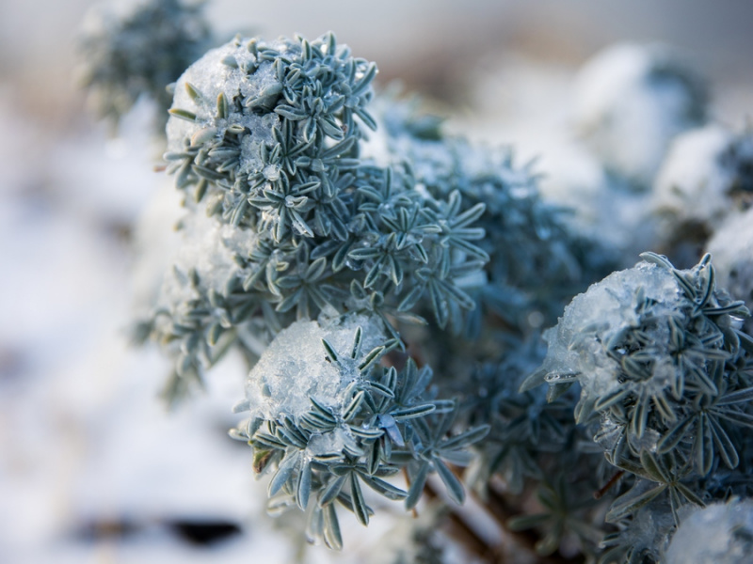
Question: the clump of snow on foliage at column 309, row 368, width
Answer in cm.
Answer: 3.4 centimeters

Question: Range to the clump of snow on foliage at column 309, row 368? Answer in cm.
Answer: 17.3 centimeters

